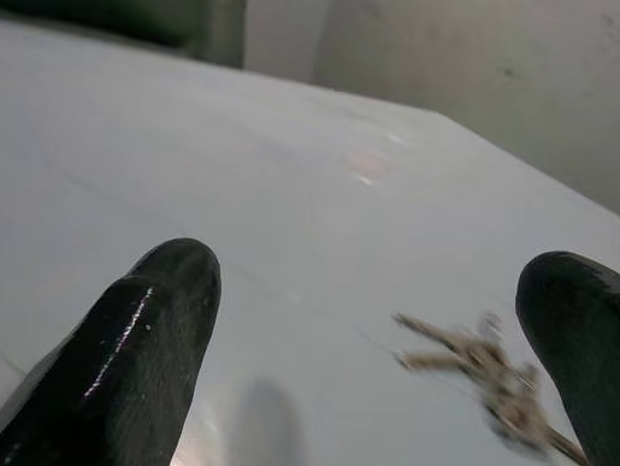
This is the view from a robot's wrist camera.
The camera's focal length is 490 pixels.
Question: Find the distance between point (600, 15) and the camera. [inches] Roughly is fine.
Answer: 36 in

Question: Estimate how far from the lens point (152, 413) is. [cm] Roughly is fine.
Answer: 7 cm

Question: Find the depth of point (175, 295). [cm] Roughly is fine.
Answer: 8 cm

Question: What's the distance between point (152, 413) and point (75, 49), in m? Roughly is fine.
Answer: 0.71 m

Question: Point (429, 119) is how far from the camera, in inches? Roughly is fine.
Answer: 34 in

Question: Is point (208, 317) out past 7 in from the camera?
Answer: No

